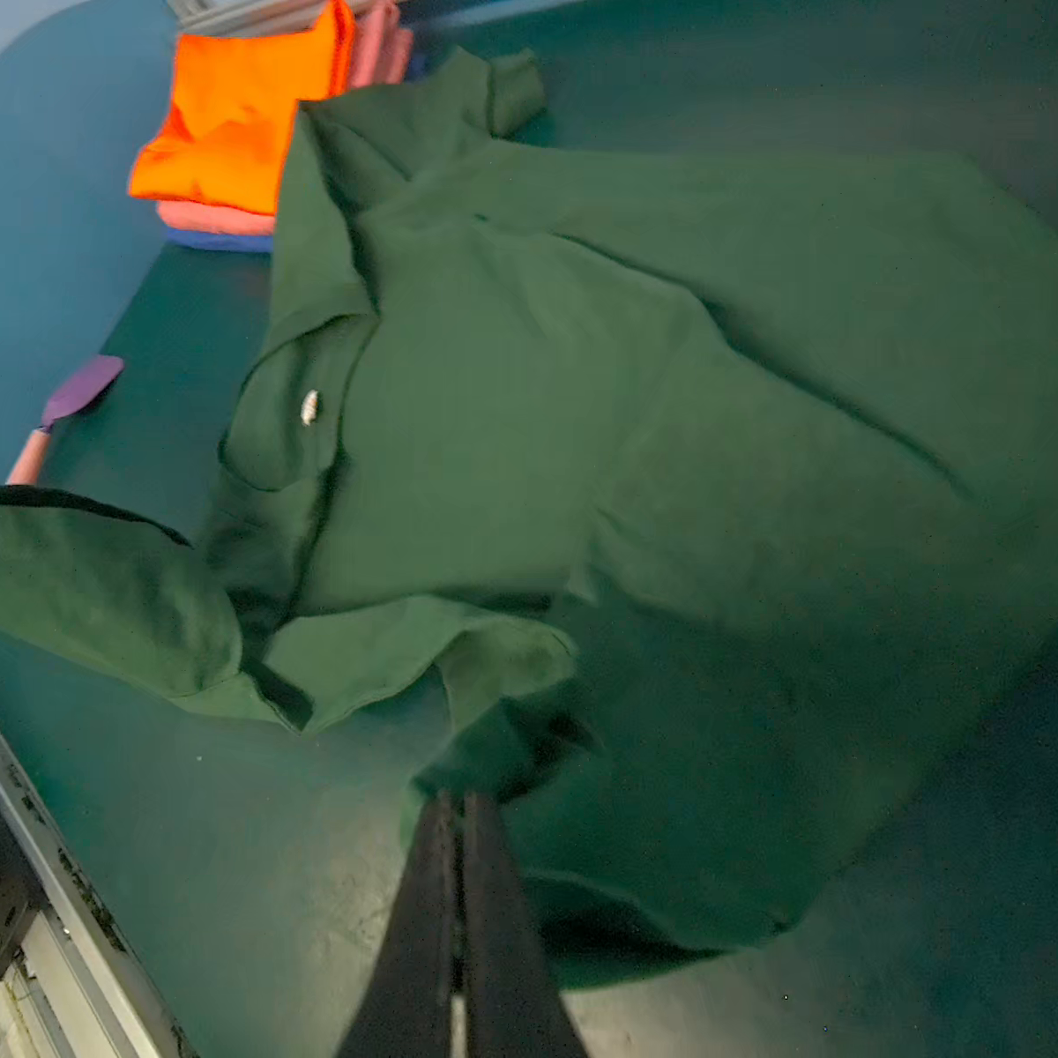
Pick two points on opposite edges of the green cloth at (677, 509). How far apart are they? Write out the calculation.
Actual size ≈ 49.8 cm
Edge pixels: (279, 222), (974, 723)
Size in the image = √((974 - 279)² + (723 - 222)²) = 857 px
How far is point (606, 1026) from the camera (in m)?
0.227
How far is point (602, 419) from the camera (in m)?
0.329
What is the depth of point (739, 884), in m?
0.208
